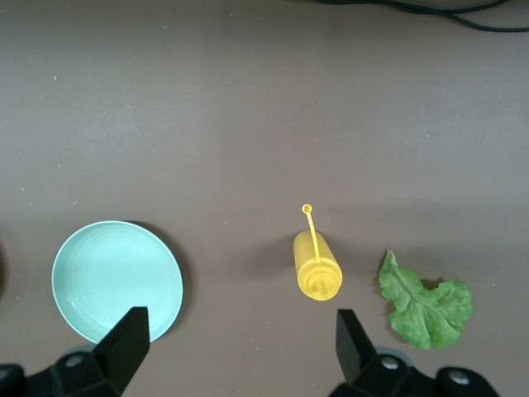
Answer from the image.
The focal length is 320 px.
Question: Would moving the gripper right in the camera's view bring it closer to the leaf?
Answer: Yes

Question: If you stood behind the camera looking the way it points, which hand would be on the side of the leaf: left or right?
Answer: Right

